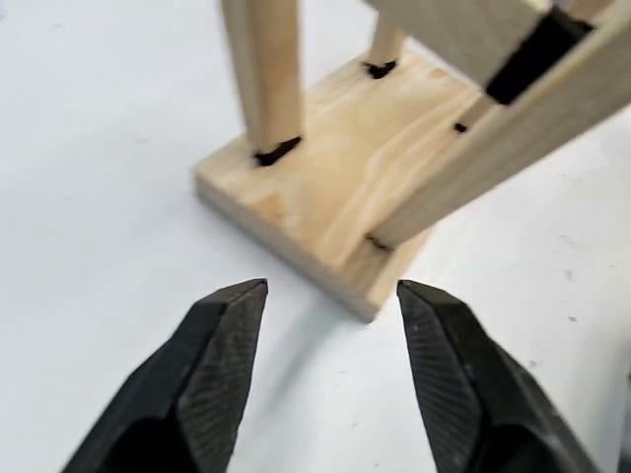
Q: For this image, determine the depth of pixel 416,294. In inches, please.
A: Estimated at 3.2in.
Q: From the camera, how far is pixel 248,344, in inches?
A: It's roughly 3.3in from the lens.
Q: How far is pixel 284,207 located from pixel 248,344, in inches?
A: Somewhere around 3.8in.
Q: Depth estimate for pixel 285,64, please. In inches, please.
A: The depth is 5.5in.
